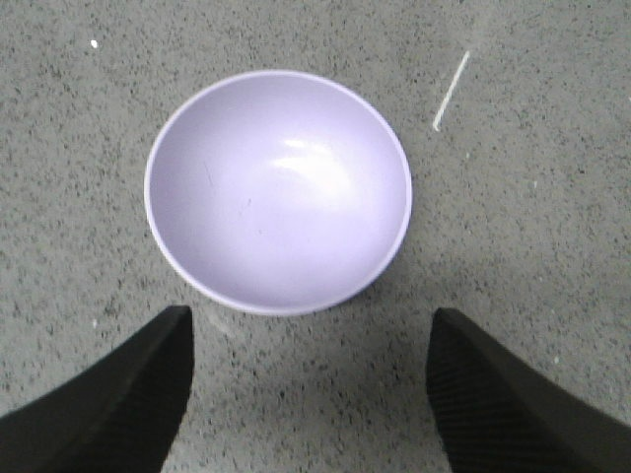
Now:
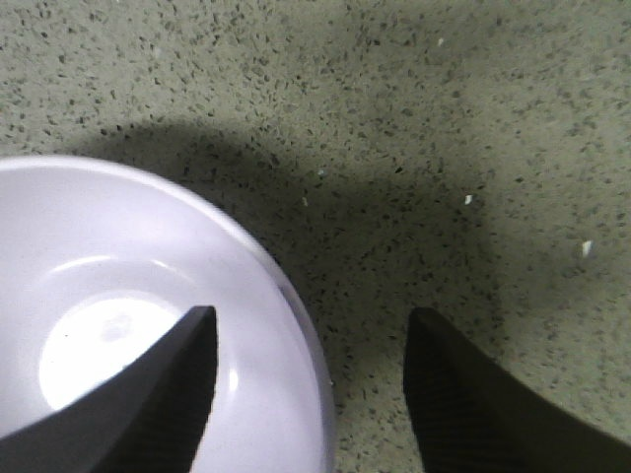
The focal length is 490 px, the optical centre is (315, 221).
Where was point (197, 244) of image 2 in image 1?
[334, 142]
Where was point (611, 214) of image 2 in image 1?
[547, 170]
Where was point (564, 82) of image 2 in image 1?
[512, 107]
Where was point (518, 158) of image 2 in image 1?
[492, 139]
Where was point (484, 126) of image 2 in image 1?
[473, 124]
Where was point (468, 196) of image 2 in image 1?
[468, 155]
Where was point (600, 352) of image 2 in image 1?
[553, 241]
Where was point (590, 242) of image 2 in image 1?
[537, 183]
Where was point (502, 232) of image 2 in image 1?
[488, 174]
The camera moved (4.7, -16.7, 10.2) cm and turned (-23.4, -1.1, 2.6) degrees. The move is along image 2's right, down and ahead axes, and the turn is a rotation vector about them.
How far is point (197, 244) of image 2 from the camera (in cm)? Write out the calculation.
Match in image 1: (334, 142)
Lens distortion: small
Corrected for the turn = (334, 142) rotated by (23.4, 1.1, -2.6) degrees = (338, -93)
Disparity in y = -93 − 244 = -337 px
Pixels from centre = -93 − 221 = -314 px
Depth = (focal length × move down − pixels from centre × move ahead) ÷ disparity = (490 × (-16.7) − (-314) × 10.2) ÷ (-337) = (-8183 − (-3202.8)) ÷ (-337) = -4980.2 ÷ (-337) = 14.8 cm
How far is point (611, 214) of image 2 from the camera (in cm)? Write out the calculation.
Match in image 1: (547, 170)
Lens distortion: small
Corrected for the turn = (547, 170) rotated by (23.4, 1.1, -2.6) degrees = (586, -70)
Disparity in y = -70 − 214 = -284 px
Pixels from centre = -70 − 221 = -291 px
Depth = (focal length × move down − pixels from centre × move ahead) ÷ disparity = (490 × (-16.7) − (-291) × 10.2) ÷ (-284) = (-8183 − (-2968.2)) ÷ (-284) = -5214.8 ÷ (-284) = 18.4 cm
